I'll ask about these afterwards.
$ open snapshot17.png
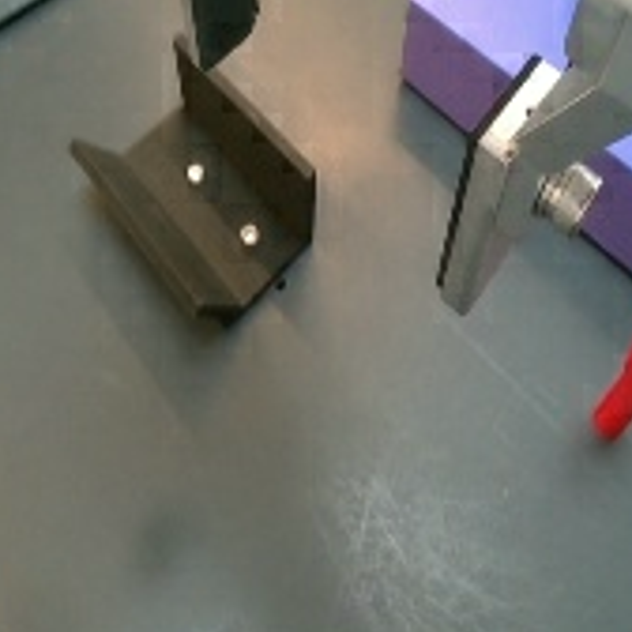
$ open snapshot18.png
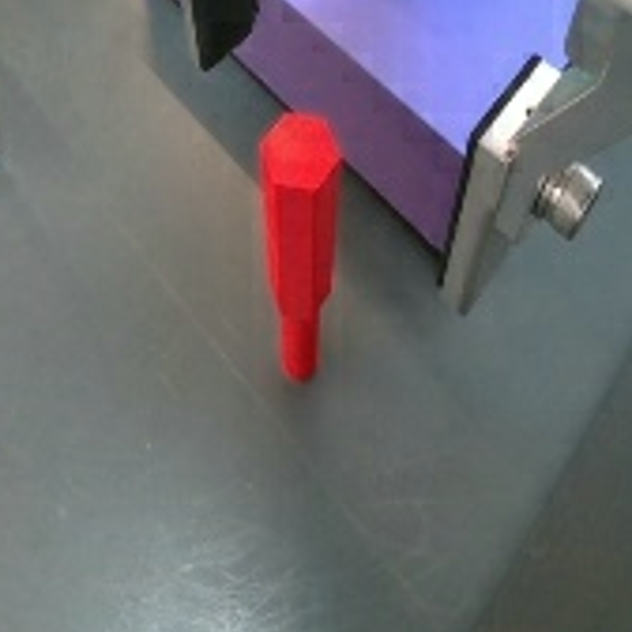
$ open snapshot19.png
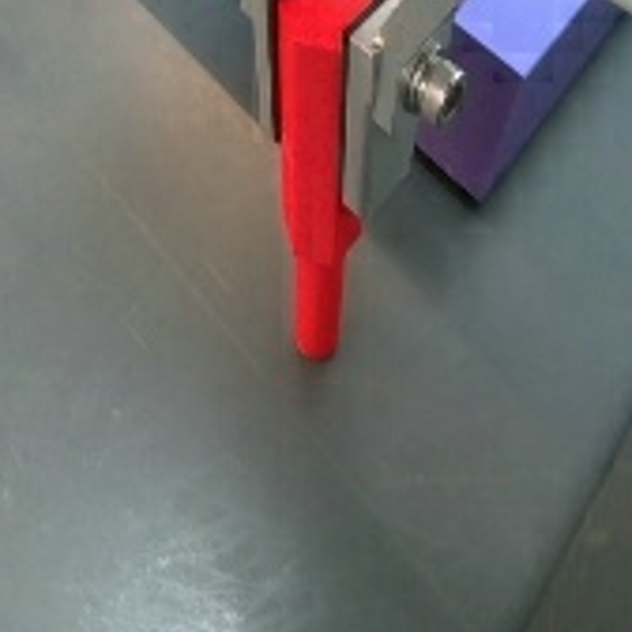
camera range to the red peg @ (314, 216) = 15.7 centimetres
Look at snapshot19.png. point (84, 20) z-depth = 25.4 centimetres
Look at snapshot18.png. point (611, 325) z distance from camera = 26.0 centimetres
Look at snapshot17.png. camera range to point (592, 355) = 33.1 centimetres
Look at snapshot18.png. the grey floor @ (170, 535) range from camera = 22.1 centimetres
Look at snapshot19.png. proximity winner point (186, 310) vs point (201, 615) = Point (201, 615)
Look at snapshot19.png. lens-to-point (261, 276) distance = 21.1 centimetres
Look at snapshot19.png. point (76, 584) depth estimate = 17.1 centimetres
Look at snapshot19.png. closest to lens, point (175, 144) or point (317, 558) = Point (317, 558)
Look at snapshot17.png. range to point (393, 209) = 36.7 centimetres
